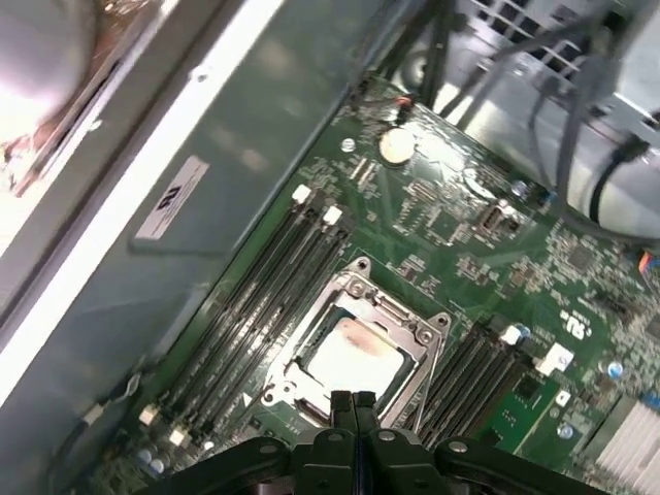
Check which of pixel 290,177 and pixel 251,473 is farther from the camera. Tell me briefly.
I'd go with pixel 290,177.

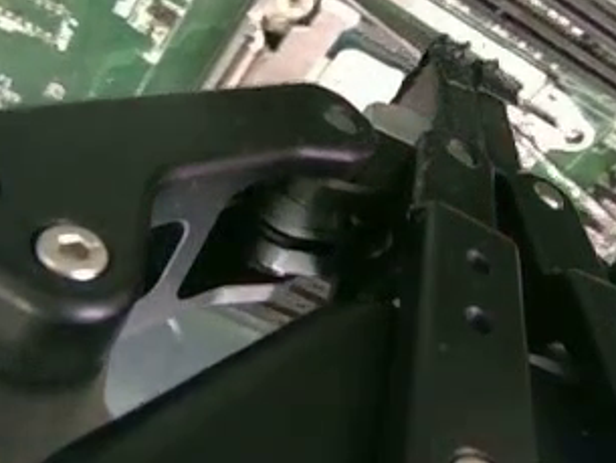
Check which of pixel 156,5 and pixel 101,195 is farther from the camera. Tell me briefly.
I'd go with pixel 156,5.

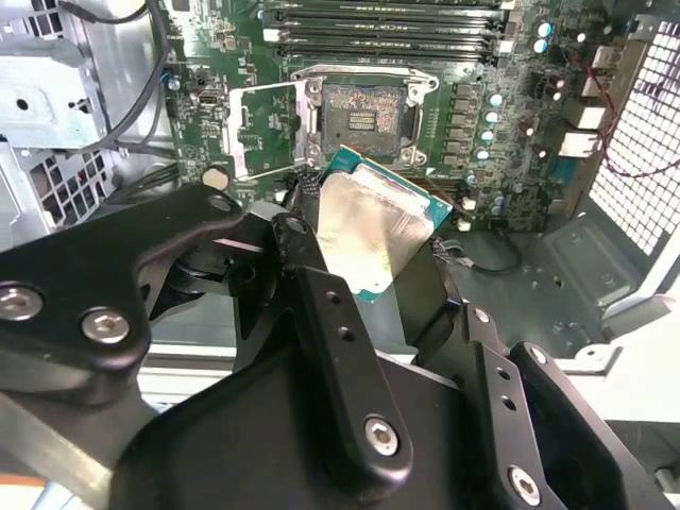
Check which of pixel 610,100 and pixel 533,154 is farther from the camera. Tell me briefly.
I'd go with pixel 533,154.

